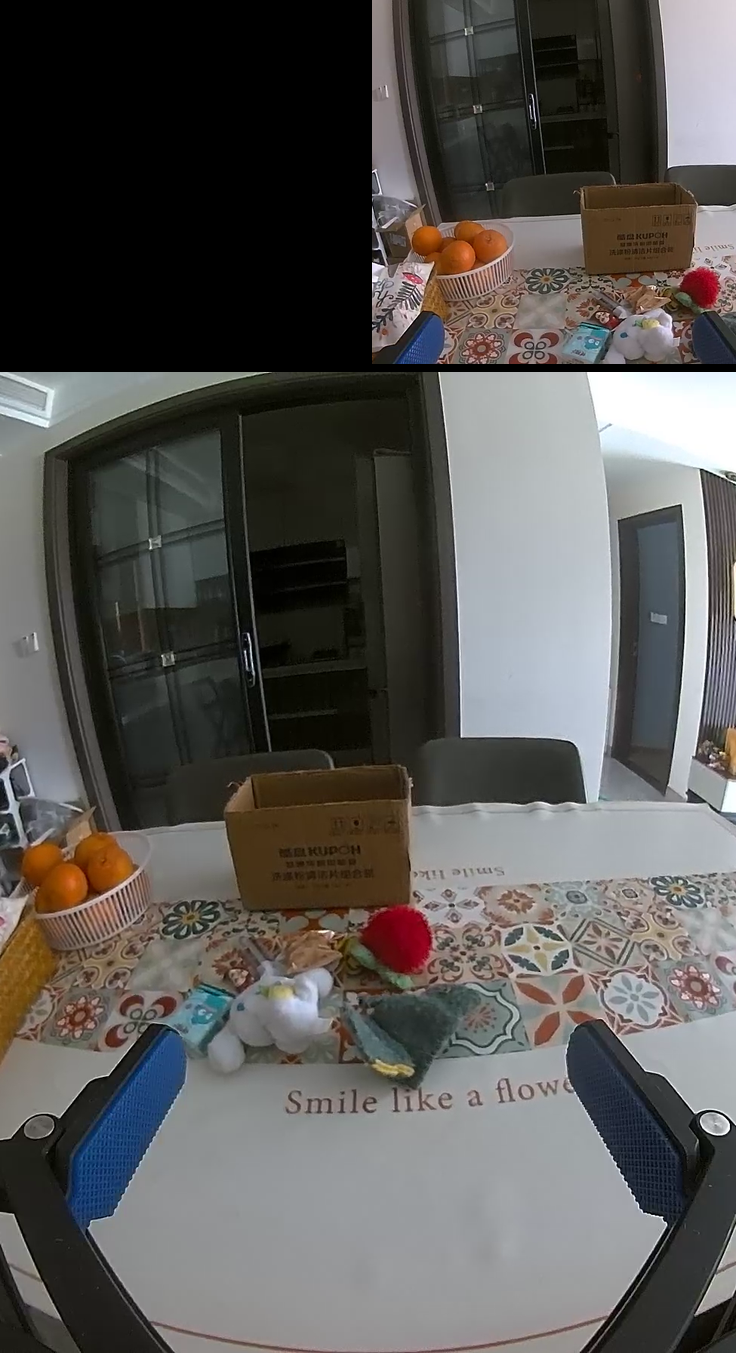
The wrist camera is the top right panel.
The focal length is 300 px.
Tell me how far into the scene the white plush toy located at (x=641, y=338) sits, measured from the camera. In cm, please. Roughly 37.0 cm.
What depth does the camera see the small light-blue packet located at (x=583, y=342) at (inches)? Roughly 15.9 in.
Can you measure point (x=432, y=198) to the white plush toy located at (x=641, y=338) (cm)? Roughly 182.6 cm.
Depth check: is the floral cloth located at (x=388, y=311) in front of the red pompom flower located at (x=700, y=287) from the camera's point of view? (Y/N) Y.
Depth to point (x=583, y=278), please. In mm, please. Roughly 613 mm.
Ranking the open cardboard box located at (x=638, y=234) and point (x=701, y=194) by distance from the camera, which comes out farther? Point (x=701, y=194).
